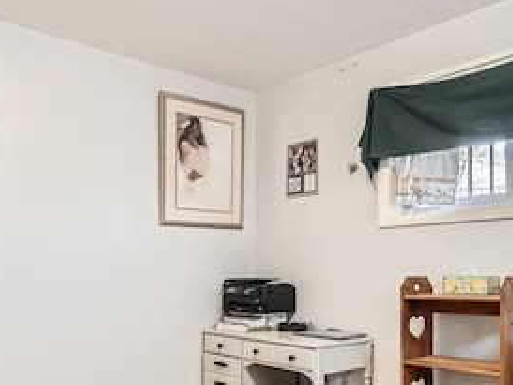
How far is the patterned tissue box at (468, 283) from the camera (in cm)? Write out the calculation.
Edges: (441, 284), (501, 285)
Actual size ≈ 29.3 cm
Size in the image = √((501 - 441)² + (285 - 284)²) = 60 px
Focal length ≈ 550 px
Distance from the camera = focal length · actual size / size in the image = 550 · 29.3 / 60 = 268.6 cm
